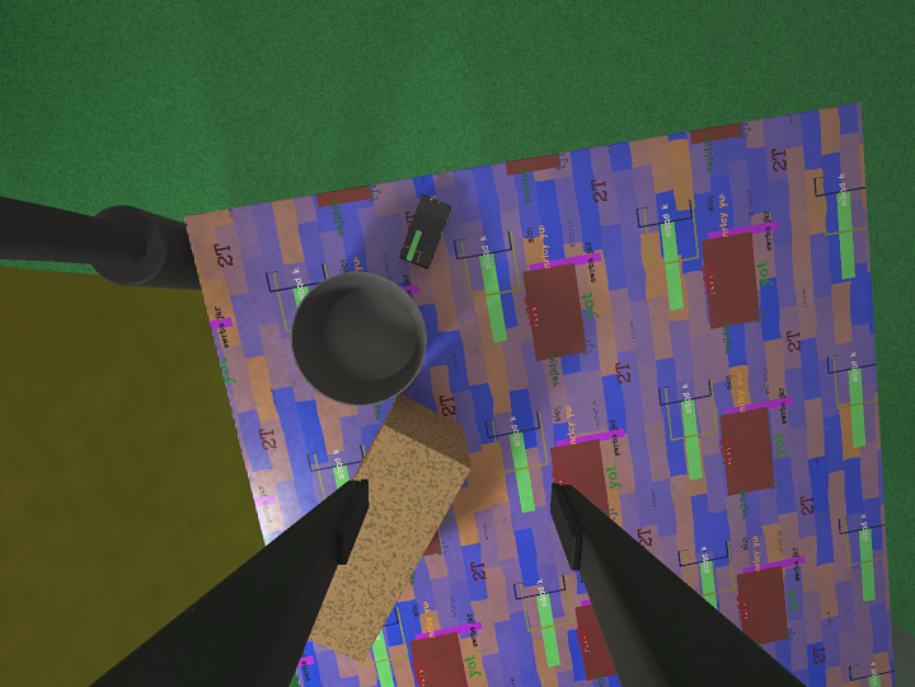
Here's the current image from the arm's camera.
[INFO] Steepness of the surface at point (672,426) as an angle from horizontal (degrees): 0
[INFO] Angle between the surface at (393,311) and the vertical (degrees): 90
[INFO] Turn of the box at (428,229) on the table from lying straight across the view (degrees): 69
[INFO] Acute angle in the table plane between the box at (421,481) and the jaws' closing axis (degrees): 62
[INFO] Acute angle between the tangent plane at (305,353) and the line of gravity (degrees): 7
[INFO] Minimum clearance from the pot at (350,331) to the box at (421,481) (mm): 10
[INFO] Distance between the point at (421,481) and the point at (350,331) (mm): 203
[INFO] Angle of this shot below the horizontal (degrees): 84
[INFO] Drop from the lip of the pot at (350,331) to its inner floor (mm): 70
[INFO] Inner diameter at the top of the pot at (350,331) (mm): 137
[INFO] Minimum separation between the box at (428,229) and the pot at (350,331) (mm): 35
